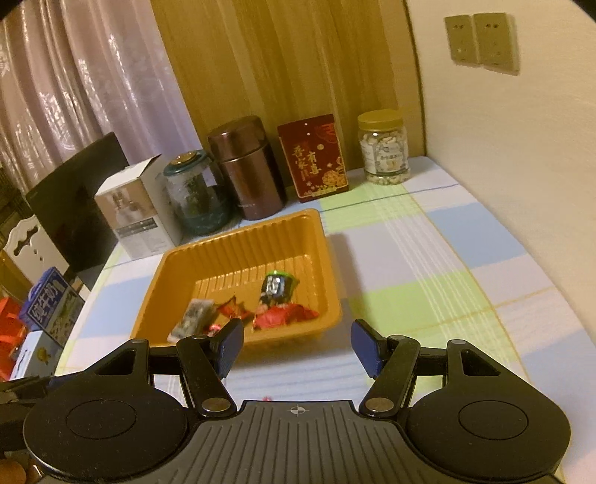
(1) I'm about to grab the red packet located at x=309, y=142. How wide is it?
Options: 18.4 in | 8.6 in | 4.1 in | 39.1 in
Solution: 4.1 in
